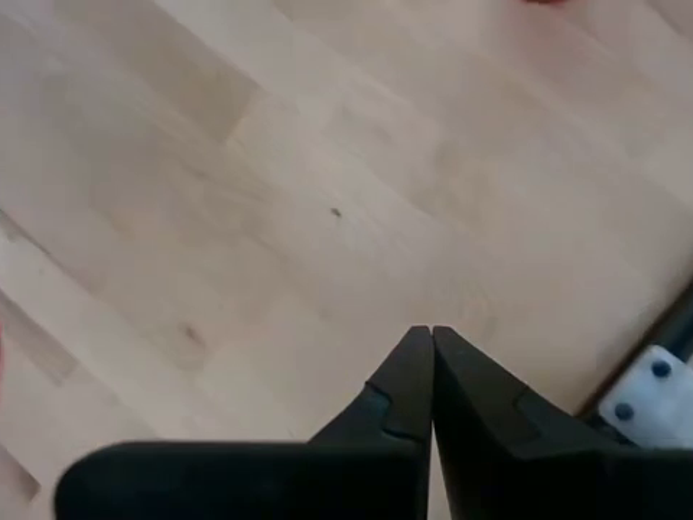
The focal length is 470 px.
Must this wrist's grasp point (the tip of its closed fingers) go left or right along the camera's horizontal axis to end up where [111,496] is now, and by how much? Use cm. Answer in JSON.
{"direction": "left", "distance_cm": 3.9}

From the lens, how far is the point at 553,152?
10.62 inches

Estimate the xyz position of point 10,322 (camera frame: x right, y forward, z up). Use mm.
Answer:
(-247, 369, -47)

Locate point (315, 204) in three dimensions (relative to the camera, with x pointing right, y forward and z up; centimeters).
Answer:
(-1.9, 30.7, 3.6)

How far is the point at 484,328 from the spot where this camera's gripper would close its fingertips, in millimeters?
189

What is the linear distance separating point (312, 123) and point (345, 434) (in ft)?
0.887

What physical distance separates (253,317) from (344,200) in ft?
0.324

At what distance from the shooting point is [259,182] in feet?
1.040

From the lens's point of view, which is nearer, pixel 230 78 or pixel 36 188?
pixel 230 78

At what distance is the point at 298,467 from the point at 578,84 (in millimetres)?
296

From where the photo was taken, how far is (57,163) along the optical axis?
0.357 m

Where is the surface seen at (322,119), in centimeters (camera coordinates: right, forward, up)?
(-1.5, 30.6, 9.1)

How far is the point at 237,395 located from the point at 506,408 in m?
0.284

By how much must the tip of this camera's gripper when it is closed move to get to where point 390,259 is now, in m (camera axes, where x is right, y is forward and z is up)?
(0.007, 0.188, 0.020)

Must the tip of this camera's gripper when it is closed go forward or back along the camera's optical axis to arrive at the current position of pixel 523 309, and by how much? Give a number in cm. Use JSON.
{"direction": "forward", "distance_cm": 17.0}

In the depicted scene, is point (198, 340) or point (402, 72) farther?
point (198, 340)

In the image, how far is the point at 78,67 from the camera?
1.152 feet

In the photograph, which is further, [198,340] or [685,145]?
[198,340]

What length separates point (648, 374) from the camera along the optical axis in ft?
0.858

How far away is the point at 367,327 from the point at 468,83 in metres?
0.164

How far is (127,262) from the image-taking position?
343mm

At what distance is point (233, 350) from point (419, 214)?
15.4 cm

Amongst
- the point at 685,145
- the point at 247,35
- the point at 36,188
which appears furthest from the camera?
the point at 36,188

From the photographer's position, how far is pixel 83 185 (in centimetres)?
35.1

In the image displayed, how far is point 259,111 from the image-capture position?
0.317 metres

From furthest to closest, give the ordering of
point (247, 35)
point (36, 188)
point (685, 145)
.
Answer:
point (36, 188), point (247, 35), point (685, 145)

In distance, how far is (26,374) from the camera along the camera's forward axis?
370mm
